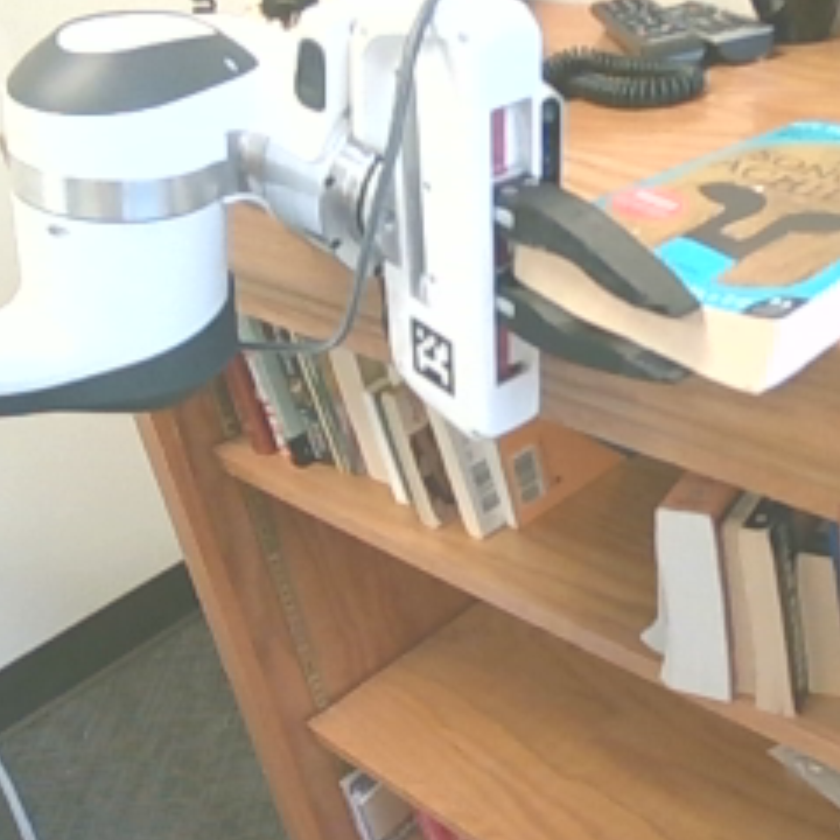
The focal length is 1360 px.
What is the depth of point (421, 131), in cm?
56.0
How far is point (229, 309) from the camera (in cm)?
65.9
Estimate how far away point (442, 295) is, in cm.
60.4
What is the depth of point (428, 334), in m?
0.632
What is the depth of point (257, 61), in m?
0.618
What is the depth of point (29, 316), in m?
0.629
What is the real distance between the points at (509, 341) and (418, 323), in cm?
4.8
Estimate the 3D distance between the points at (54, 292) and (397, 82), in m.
0.187
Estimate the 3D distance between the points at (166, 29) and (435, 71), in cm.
14.4
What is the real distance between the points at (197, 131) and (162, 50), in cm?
3.5
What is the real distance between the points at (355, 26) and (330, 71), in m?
0.024
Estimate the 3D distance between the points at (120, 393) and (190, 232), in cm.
8.4
